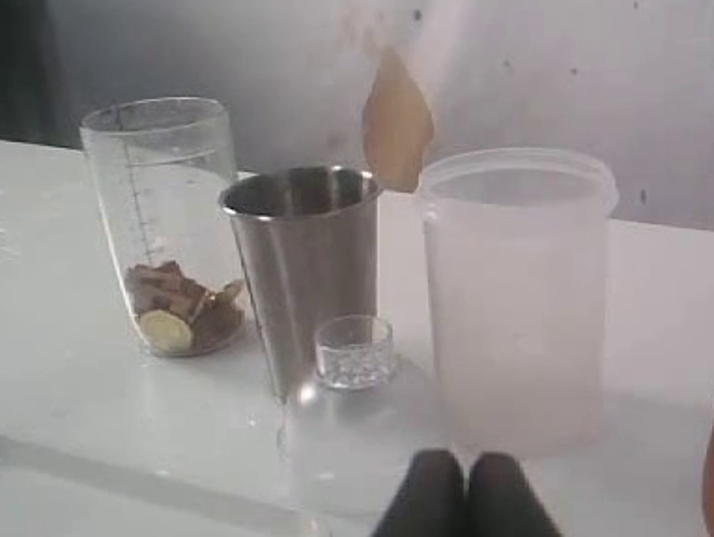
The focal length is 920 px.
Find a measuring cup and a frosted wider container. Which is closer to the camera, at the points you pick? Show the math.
Measuring cup: pixel (161, 152), depth ≈ 54.1 cm
Frosted wider container: pixel (514, 217), depth ≈ 43.1 cm
Compare the depths: 43.1 < 54.1
Closer: frosted wider container
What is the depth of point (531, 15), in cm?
89.1
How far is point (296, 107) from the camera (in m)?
1.078
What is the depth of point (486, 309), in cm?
45.2
